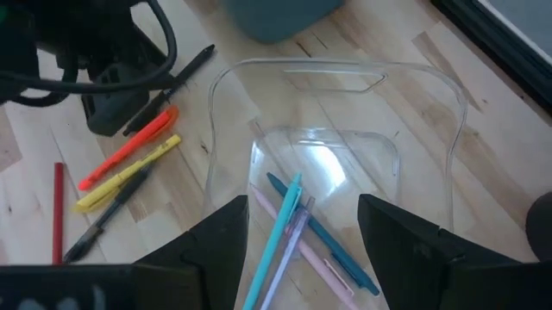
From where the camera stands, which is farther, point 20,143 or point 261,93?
point 20,143

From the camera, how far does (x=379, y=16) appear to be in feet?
1.037

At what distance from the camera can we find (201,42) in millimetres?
335

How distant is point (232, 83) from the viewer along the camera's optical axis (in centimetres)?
31.7

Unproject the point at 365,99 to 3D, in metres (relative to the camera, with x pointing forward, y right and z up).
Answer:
(0.294, 0.093, 0.061)

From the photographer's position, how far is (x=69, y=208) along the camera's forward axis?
30.2 cm

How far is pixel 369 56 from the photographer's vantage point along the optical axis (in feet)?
1.002

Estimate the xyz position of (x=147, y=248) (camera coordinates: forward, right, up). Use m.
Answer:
(0.282, -0.131, -0.093)

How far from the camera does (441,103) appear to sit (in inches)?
11.15

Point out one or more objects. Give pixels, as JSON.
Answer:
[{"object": "clear tray", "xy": [431, 129]}]

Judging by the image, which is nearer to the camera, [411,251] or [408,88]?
[411,251]

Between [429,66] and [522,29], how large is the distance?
10.0 centimetres

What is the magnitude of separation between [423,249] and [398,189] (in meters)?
0.218

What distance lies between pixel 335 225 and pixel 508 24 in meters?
0.275

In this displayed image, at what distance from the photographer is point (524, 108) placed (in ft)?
0.893

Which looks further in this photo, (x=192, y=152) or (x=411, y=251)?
(x=192, y=152)

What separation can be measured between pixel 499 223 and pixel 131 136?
380 millimetres

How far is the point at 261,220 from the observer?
0.905ft
